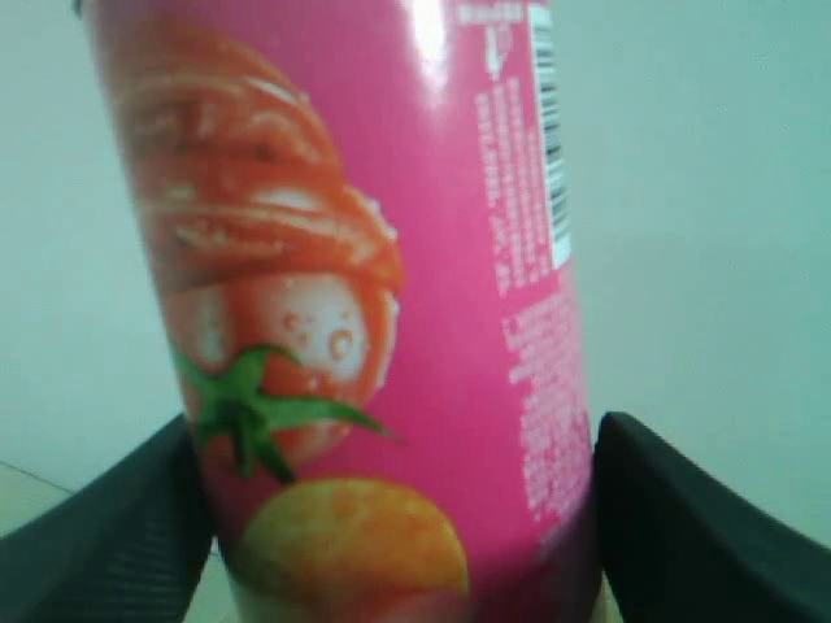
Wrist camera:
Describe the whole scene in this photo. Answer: A bright pink cylindrical container fills the middle of the view, held between dark gripper fingers on either side. Its printed surface shows food pictures along with white text and a barcode. The background is a plain, pale grey-green surface.
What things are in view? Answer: A pink cylindrical container and two dark gripper fingers.
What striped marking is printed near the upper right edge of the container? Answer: It is a barcode with dark bars on a white background.
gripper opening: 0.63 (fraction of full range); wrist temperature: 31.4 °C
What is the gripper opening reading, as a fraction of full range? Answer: 0.63 of full range
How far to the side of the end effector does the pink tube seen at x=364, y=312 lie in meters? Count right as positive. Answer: -0.006
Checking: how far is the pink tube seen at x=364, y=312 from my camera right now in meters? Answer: 0.074
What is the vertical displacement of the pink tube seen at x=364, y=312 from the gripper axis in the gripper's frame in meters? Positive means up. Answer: +0.043
